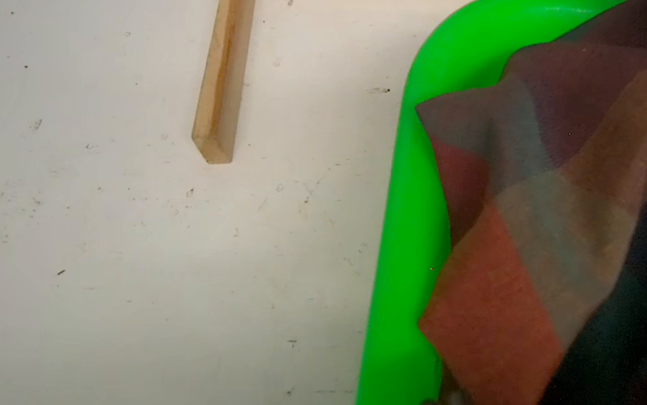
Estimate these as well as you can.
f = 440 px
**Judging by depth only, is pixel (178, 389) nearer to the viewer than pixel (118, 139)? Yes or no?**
yes

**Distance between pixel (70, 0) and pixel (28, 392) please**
I'd say 0.223 m.

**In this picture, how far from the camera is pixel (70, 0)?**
Its depth is about 0.325 m.

